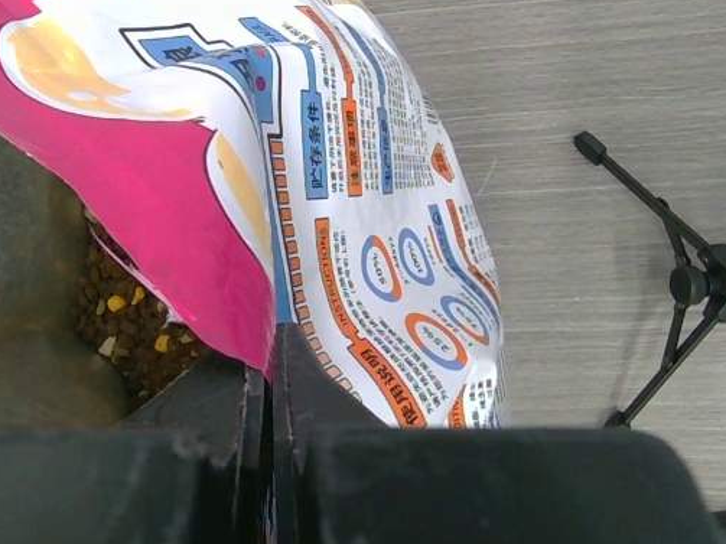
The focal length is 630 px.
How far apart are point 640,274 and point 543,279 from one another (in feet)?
0.198

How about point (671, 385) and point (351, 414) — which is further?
point (671, 385)

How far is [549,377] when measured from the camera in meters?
0.424

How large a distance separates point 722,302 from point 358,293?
28.2 centimetres

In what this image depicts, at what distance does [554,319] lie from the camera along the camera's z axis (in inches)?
16.72

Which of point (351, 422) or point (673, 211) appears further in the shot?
point (673, 211)

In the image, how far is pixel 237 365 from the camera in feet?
0.353

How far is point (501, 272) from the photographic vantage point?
425 mm

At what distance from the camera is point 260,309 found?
11.0 cm

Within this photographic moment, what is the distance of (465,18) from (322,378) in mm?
382

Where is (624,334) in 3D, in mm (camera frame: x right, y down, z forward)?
(166, 40, 425)

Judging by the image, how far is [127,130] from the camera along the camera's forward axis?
106 mm

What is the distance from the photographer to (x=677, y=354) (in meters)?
0.388

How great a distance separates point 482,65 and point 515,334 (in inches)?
7.08

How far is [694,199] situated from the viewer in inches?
16.80

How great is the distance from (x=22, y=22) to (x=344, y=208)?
0.264ft

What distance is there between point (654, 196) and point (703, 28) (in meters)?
0.128

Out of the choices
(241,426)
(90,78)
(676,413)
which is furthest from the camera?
(676,413)

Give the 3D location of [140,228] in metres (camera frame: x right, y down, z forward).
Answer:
(-0.037, -0.007, 0.099)

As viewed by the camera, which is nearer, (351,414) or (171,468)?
(171,468)

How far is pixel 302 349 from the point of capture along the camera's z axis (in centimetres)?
12.0

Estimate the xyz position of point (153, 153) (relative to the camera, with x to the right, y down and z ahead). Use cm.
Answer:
(-3.7, -2.1, 10.7)

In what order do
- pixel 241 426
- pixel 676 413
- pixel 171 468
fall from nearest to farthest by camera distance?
pixel 171 468 → pixel 241 426 → pixel 676 413
